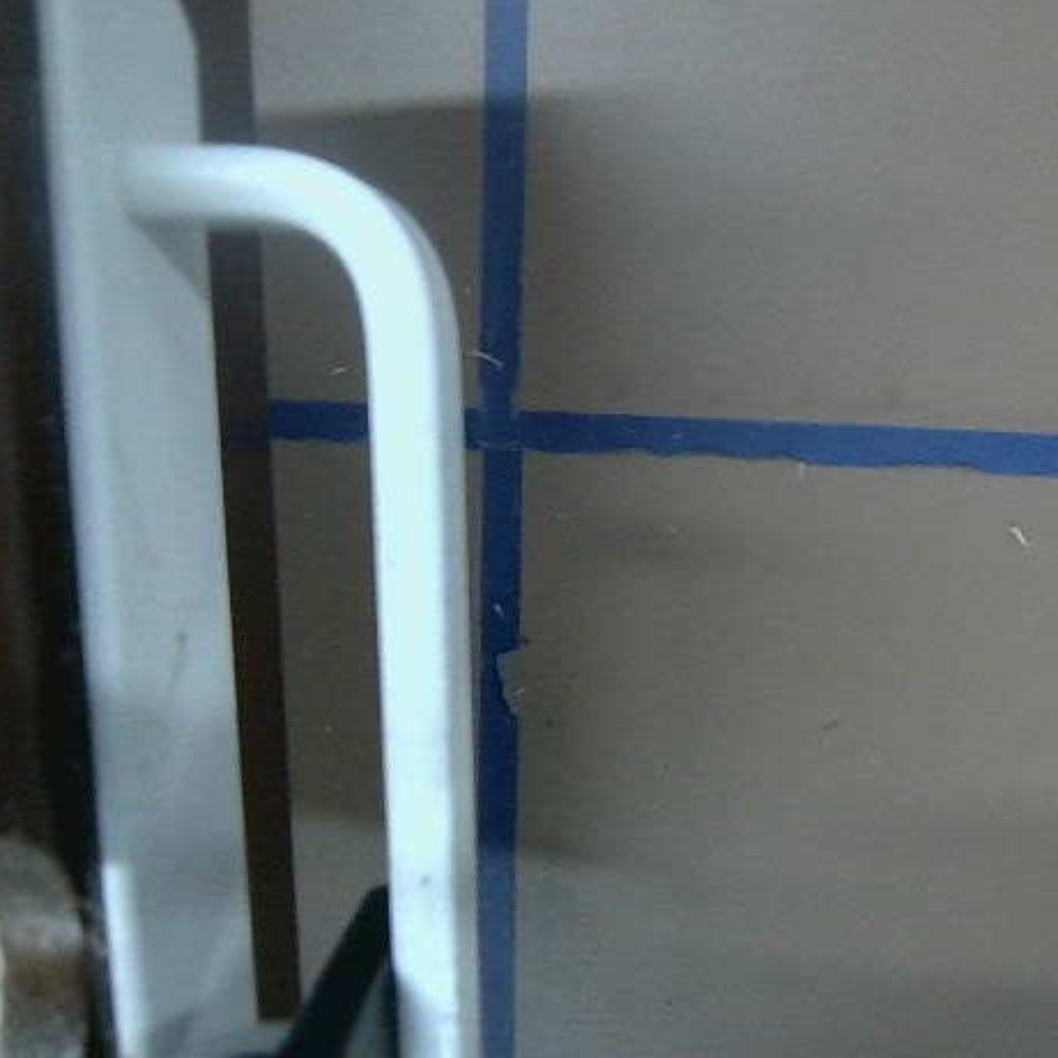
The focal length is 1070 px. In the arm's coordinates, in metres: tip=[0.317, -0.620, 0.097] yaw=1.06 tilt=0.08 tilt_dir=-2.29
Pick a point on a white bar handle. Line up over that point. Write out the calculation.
White bar handle: at (419, 599)
Where the gripper would land: (761, 714)
Error right in the image: about -0.040 m
Error up in the image: about 0.050 m
Image right, in the arm's axes = (cos(yaw), sin(yaw)) = (cos(1.06), sin(1.06)) = (0.489, 0.872)
Image up, in the arm's axes = (-sin(yaw), cos(yaw)) = (-0.872, 0.489)
Move = error right * image right + error up * image up = -0.040 * (0.489, 0.872) + 0.050 * (-0.872, 0.489) = (-0.063, -0.010) m
Goal = tip + move = (0.317, -0.620) + (-0.063, -0.010) = (0.254, -0.630) m
Length of the move = sqrt((-0.063)^2 + (-0.010)^2) = 0.064 m
Lined up already (within 0.02 m)? 0.064 >= 0.02, so no
